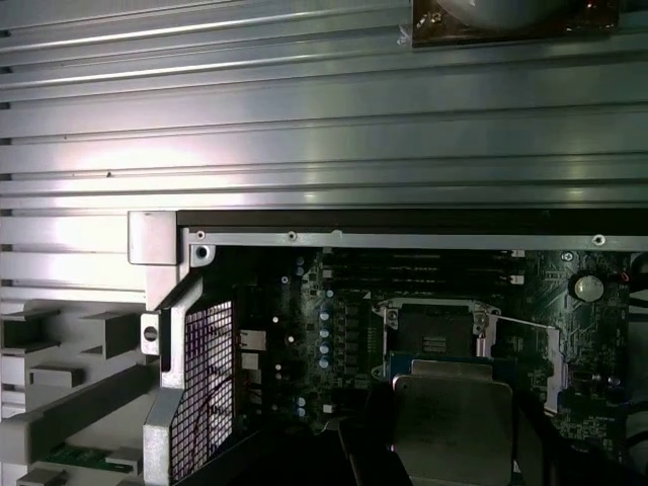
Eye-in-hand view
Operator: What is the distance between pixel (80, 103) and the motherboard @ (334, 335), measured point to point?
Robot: 37 cm
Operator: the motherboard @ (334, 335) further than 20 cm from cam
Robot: yes
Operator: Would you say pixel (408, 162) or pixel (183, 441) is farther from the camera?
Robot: pixel (408, 162)
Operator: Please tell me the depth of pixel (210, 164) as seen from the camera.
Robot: 40 cm
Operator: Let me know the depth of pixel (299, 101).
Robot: 37 cm
